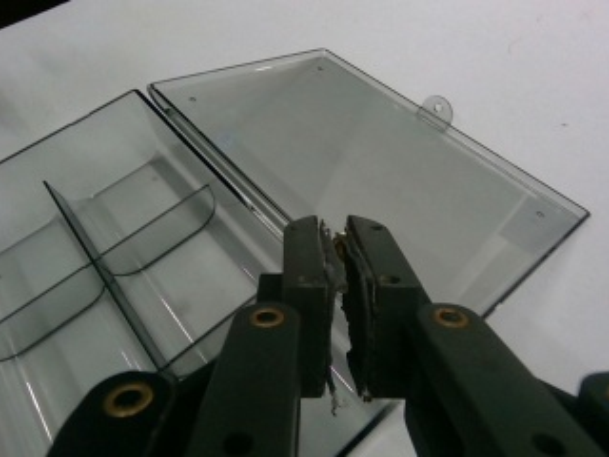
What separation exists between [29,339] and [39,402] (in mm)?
27

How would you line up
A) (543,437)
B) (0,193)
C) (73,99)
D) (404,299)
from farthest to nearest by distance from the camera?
(73,99) → (0,193) → (404,299) → (543,437)

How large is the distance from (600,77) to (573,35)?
42 millimetres

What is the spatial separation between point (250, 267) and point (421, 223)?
0.084 meters

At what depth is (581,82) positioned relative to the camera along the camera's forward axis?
244 millimetres

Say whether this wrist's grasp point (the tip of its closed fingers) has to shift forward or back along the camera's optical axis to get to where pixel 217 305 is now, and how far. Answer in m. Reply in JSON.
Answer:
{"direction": "forward", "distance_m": 0.070}

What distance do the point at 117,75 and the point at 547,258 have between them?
28.2 centimetres

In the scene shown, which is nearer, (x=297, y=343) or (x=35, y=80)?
(x=297, y=343)

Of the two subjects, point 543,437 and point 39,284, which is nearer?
point 543,437

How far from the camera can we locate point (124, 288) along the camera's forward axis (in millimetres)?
189

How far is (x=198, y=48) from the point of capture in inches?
11.42

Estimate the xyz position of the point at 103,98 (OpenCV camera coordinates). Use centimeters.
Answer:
(-13.2, -8.6, 26.8)

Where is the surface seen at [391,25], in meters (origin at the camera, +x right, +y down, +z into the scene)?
(0.060, -0.141, 0.287)

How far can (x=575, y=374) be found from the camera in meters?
0.159

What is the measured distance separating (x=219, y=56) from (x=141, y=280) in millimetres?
171

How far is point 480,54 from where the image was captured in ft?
0.865

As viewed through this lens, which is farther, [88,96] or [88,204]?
[88,96]

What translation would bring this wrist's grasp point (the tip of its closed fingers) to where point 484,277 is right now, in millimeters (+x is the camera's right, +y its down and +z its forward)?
(72, 15, 70)

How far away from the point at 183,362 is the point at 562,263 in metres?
0.169

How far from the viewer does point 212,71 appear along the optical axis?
0.274 meters

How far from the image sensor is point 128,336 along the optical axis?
0.177 metres

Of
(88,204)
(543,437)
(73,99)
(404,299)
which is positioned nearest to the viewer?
(543,437)

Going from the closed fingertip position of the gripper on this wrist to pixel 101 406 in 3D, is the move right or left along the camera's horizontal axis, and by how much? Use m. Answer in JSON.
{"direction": "left", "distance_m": 0.033}

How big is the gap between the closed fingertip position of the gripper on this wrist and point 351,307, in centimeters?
2.6

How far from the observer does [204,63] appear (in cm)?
28.0

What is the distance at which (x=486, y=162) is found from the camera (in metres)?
0.217

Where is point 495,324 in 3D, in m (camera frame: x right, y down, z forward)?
(0.078, 0.039, 0.170)
